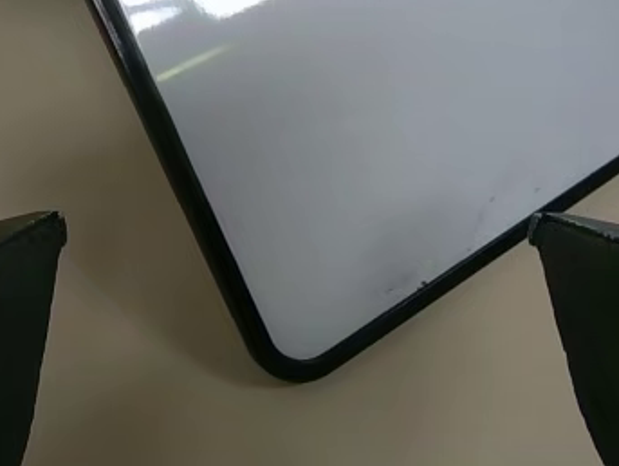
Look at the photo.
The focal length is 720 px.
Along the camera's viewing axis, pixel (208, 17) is thirteen centimetres out.
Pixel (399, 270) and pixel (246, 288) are three centimetres apart.
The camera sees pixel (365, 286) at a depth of fourteen centimetres.
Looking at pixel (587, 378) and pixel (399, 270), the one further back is pixel (399, 270).
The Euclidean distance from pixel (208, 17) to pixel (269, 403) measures eight centimetres.
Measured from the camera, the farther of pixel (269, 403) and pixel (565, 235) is pixel (269, 403).
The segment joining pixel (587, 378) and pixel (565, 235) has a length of two centimetres.
